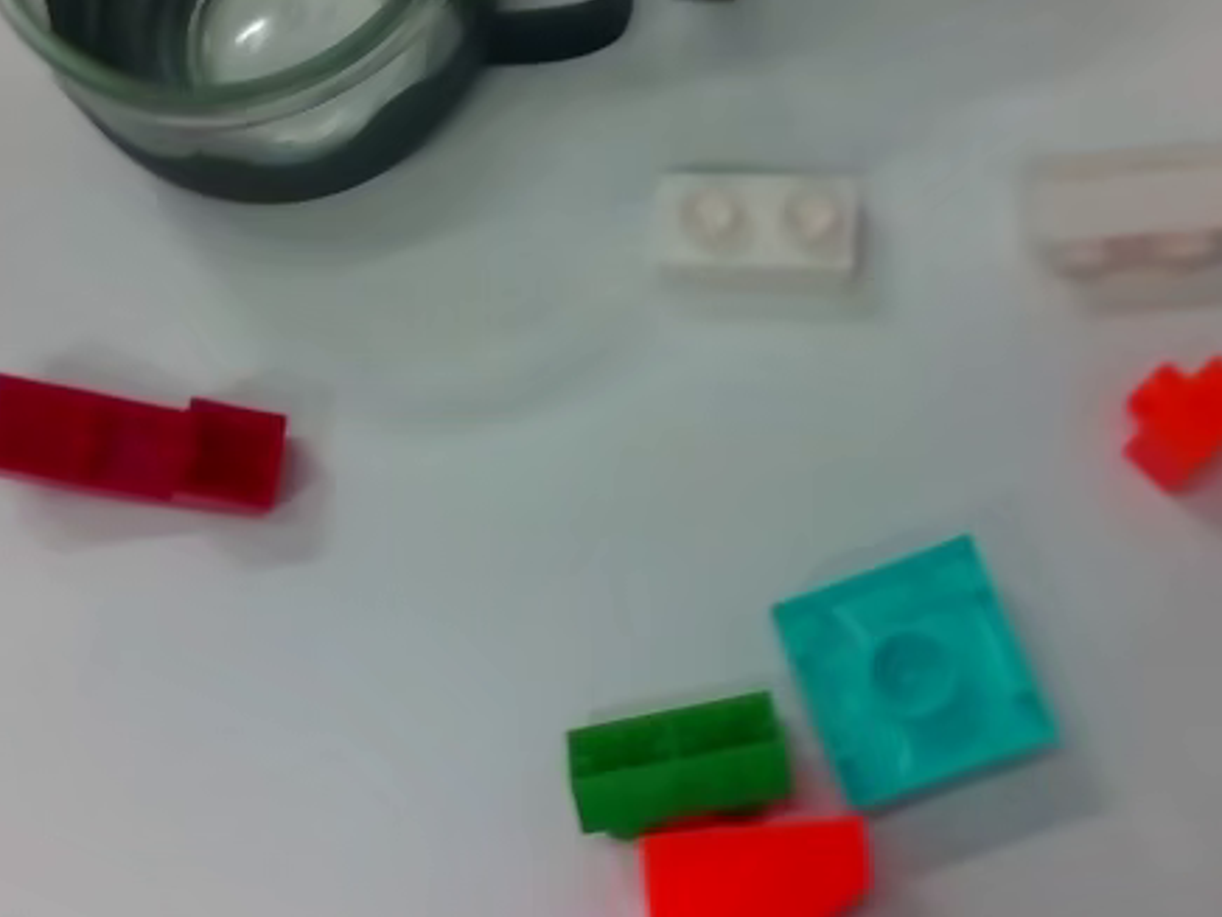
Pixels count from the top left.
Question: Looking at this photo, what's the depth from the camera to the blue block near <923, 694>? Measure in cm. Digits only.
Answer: 25.9

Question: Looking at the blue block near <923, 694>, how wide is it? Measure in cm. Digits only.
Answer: 3.3

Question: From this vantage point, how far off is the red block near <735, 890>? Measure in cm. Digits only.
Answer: 24.7

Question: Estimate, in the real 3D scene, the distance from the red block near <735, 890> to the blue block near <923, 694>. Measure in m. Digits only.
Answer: 0.042

